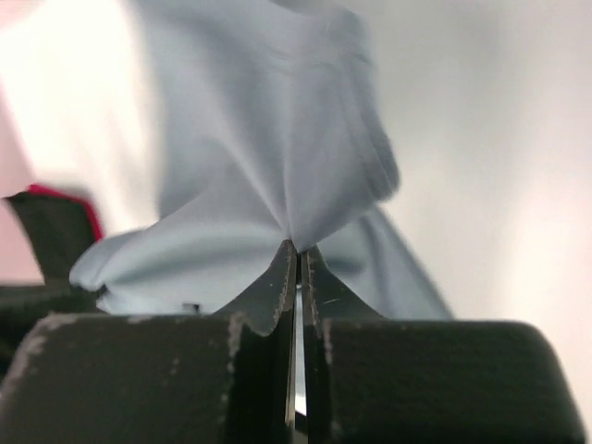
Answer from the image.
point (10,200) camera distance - 62.5 cm
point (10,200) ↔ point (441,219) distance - 72.3 cm
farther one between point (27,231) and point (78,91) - point (27,231)
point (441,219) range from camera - 26.1 cm
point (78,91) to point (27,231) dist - 30.3 cm
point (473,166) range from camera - 23.9 cm
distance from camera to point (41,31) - 43.4 cm
